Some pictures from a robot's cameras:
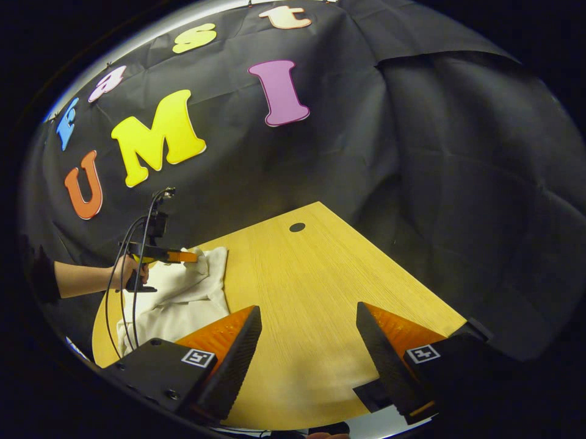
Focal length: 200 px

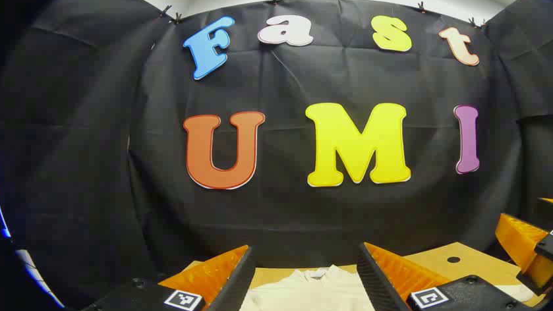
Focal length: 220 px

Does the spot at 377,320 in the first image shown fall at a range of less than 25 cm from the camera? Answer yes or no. yes
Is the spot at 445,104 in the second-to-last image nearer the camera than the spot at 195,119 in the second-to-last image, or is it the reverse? spot at 445,104 in the second-to-last image
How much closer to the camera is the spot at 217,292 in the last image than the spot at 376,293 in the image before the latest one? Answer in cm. 24.8
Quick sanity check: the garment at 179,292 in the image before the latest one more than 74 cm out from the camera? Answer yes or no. no
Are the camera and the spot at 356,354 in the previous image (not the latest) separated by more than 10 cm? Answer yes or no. yes
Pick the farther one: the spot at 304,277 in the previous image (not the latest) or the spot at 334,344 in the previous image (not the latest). spot at 304,277 in the previous image (not the latest)
